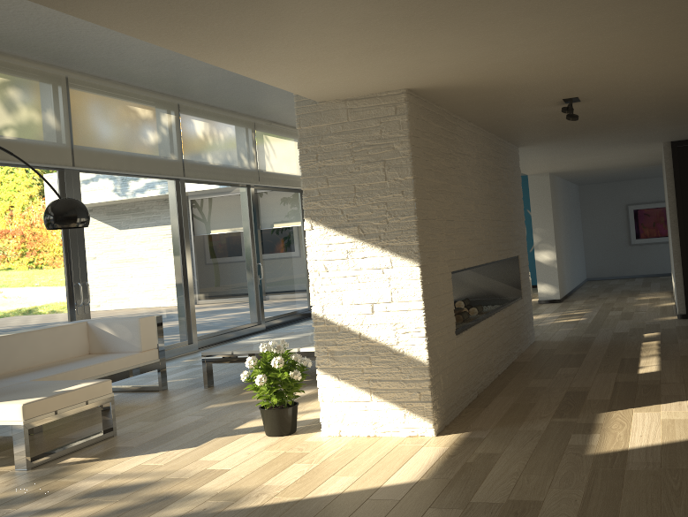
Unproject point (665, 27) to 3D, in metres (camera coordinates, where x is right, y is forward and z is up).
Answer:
(1.44, 3.41, 1.03)

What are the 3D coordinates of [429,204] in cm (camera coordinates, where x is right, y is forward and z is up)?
(51, 461, 32)

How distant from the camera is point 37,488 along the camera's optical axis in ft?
13.5

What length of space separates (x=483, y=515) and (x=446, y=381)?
1.61 m

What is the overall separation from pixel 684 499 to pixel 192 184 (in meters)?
7.79

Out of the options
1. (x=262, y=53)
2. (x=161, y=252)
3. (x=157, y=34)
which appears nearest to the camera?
(x=157, y=34)

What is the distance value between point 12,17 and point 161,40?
3623mm

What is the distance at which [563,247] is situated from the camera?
12455 millimetres

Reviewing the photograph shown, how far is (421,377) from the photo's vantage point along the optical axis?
4.39 meters

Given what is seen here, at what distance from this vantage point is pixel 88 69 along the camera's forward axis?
7762 millimetres

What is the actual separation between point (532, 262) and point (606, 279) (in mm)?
1786

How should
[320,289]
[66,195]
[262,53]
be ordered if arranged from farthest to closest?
[66,195]
[320,289]
[262,53]

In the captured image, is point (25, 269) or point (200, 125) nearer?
point (25, 269)

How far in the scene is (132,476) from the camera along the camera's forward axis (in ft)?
13.6

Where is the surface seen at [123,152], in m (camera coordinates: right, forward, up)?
(-2.35, 8.42, 1.13)

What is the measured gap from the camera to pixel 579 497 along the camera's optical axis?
3190 millimetres

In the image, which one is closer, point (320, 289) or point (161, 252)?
point (320, 289)

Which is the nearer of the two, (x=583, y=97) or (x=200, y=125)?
(x=583, y=97)

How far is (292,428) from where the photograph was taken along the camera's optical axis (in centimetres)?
477

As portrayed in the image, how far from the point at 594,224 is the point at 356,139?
40.2 ft

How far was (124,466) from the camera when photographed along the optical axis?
4395 millimetres

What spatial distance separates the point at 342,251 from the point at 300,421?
126 cm

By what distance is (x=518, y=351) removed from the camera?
6.95 meters
